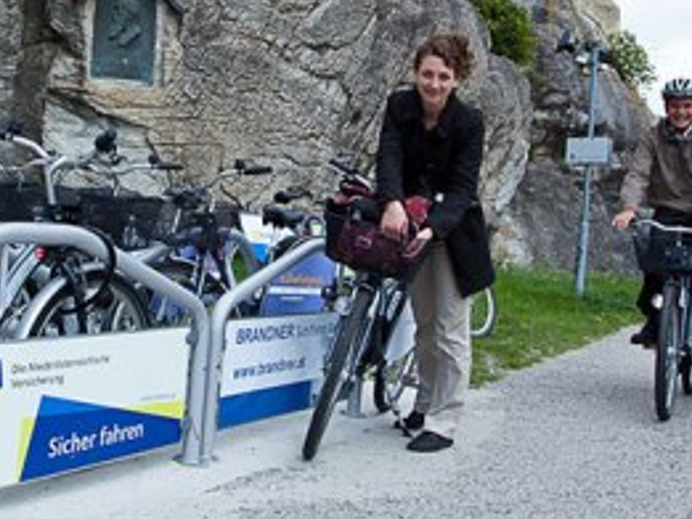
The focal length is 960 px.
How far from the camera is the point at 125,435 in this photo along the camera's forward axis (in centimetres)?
370

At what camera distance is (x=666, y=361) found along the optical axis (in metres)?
5.69

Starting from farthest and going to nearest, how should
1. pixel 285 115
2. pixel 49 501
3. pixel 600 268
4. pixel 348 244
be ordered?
pixel 600 268 → pixel 285 115 → pixel 348 244 → pixel 49 501

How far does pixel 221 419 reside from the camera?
4.30 metres

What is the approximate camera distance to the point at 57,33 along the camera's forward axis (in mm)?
12114

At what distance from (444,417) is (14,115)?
354 inches

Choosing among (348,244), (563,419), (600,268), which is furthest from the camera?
(600,268)

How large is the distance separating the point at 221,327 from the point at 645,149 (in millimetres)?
3455

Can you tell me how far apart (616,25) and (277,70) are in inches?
1323

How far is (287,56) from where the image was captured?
1350cm

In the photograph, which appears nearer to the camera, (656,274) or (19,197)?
(19,197)

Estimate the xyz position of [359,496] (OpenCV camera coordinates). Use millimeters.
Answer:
(38, 926, 3775)

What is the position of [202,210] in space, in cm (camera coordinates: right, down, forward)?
(-77, -26, 506)

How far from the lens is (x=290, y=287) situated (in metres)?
5.24

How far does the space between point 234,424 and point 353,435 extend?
75cm

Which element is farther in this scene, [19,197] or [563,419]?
[563,419]

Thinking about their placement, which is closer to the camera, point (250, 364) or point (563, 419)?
point (250, 364)

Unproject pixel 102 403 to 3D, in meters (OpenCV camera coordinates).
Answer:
(-0.93, 0.55, 3.56)

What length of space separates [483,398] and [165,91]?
765cm

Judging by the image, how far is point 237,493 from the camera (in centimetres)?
370

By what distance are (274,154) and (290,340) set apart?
29.3ft

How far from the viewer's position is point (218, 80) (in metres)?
12.9

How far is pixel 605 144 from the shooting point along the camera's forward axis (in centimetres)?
1428
